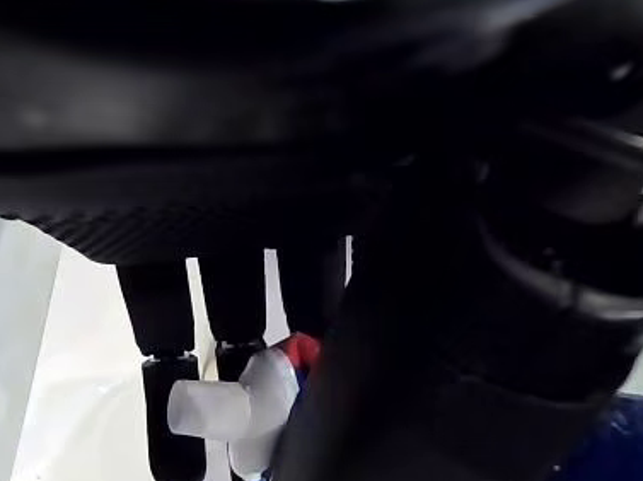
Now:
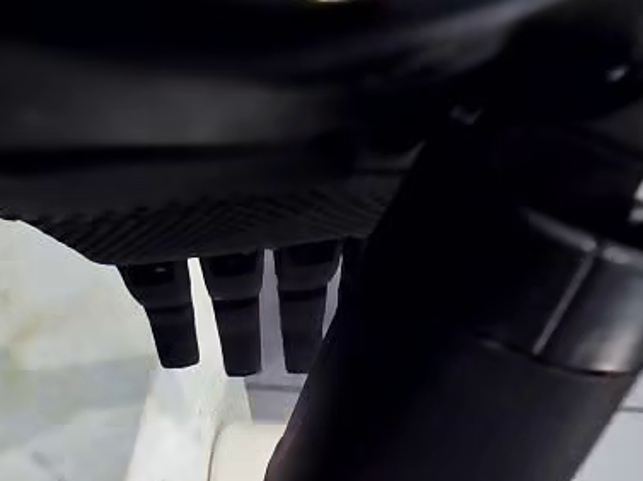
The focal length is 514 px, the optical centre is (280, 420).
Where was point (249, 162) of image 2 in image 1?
on the gripper
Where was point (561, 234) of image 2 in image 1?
on the gripper
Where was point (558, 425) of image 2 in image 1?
on the gripper
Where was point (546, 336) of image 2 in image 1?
on the gripper
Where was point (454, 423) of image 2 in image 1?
on the gripper
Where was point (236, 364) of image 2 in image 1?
moved
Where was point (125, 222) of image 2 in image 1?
on the gripper
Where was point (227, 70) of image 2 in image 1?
on the gripper
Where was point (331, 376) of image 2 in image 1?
on the gripper
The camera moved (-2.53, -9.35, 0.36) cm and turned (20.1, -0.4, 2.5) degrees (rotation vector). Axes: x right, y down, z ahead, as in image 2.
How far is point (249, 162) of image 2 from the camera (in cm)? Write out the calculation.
In image 1: it moves with the camera, so can't triangulate
Depth ≈ 4.9 cm
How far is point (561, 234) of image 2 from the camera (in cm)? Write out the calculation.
In image 1: it moves with the camera, so can't triangulate
Depth ≈ 3.6 cm
